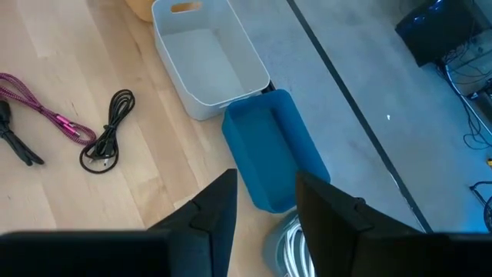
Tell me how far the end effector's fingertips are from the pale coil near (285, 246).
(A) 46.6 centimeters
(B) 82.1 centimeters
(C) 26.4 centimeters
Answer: (C) 26.4 centimeters
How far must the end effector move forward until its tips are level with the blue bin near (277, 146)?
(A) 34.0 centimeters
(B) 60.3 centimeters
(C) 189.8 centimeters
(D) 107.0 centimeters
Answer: (A) 34.0 centimeters
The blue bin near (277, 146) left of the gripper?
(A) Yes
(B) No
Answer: (B) No
